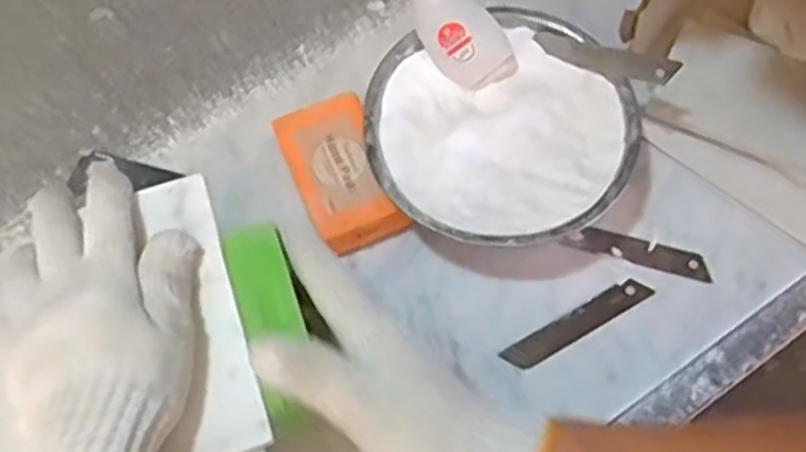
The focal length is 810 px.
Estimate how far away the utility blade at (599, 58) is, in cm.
50.1
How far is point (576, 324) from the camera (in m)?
0.489
